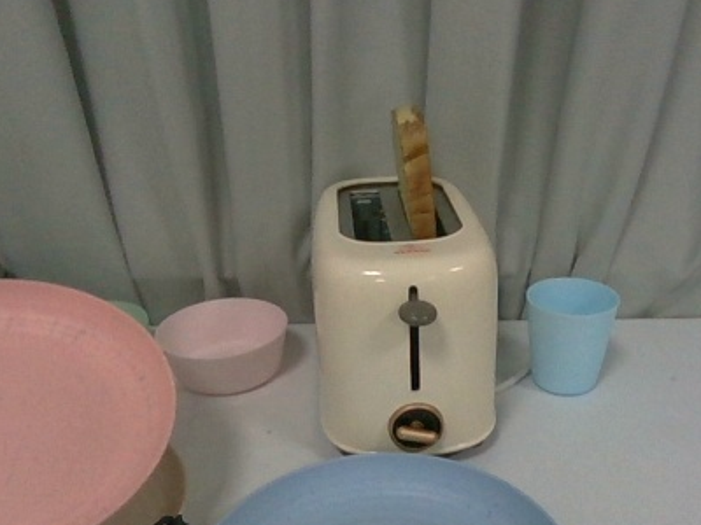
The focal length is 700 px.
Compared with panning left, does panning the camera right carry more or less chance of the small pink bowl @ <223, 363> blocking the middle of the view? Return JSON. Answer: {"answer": "less"}
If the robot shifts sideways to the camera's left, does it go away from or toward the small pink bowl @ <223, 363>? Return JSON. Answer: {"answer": "toward"}
